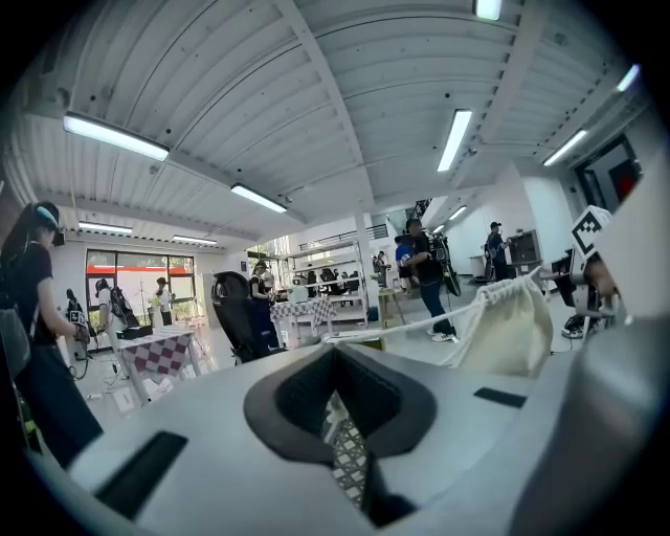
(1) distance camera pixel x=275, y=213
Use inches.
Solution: 145 in
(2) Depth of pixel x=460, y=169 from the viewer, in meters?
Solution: 2.51 m
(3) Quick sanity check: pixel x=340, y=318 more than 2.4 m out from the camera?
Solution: yes
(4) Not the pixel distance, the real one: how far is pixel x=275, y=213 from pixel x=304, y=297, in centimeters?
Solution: 239 cm
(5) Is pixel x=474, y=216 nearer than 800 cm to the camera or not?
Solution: yes
